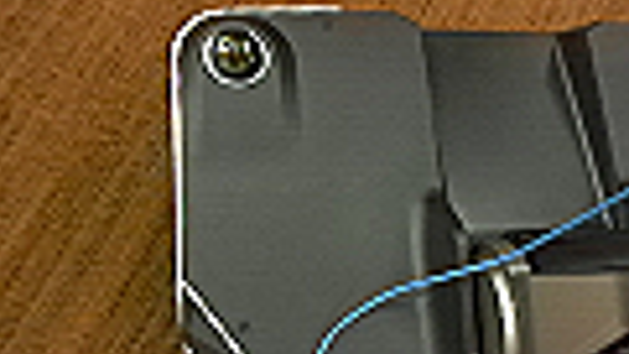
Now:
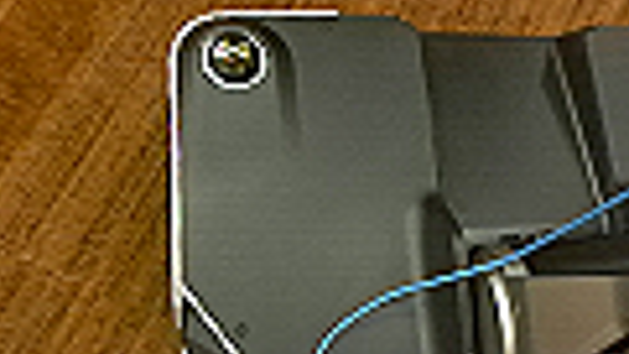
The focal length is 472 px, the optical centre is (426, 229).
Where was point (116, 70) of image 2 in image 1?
out of view
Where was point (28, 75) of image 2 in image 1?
out of view
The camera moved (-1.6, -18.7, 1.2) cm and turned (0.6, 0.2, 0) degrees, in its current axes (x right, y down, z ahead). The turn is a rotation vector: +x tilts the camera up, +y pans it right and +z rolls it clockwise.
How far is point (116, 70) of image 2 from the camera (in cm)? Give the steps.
Match in image 1: out of view, so can't triangulate
Depth by eye ≈ 65.2 cm
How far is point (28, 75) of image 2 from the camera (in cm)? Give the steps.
Match in image 1: out of view, so can't triangulate
Depth by eye ≈ 62.7 cm
